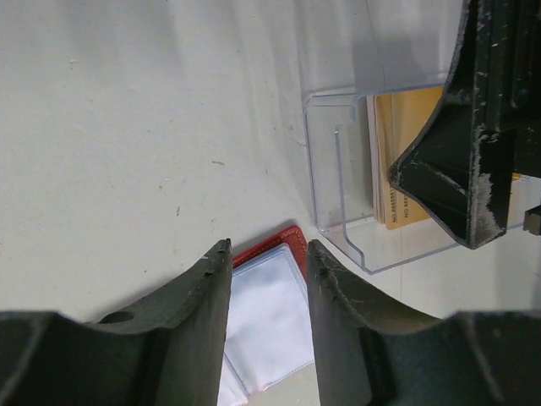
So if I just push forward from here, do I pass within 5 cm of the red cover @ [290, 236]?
no
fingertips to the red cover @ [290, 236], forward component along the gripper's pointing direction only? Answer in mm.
58
